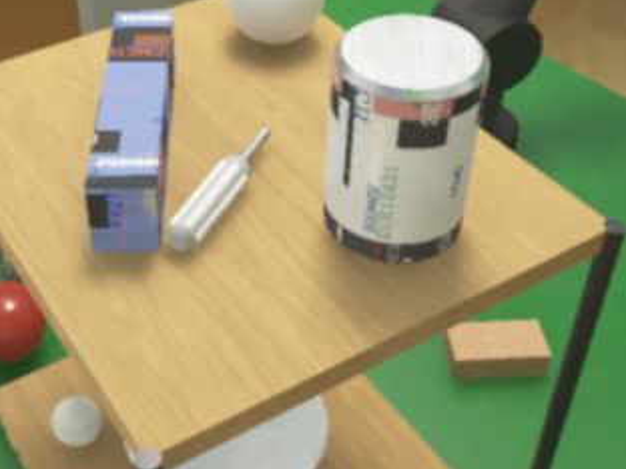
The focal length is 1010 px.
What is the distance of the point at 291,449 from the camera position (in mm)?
813

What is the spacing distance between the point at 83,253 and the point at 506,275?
0.22 meters

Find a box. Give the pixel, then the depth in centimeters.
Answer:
[496, 349], 90.4 centimeters

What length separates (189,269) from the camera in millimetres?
528

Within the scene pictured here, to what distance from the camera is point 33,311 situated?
871 mm

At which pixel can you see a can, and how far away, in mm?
(402, 137), 478 mm

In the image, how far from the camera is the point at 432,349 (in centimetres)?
93.5

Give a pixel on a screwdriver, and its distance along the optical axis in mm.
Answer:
[211,199], 543 mm

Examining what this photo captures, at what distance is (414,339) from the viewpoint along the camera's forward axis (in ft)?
1.69

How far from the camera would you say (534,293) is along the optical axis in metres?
0.99

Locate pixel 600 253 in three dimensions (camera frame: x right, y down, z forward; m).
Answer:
(0.156, 0.010, 0.576)

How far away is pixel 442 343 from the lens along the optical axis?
0.94 m

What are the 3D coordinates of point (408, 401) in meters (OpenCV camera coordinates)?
(0.080, 0.143, 0.890)

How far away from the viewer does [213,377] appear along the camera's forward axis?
1.562 feet

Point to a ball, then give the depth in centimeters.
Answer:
(77, 421), 79.0 centimeters
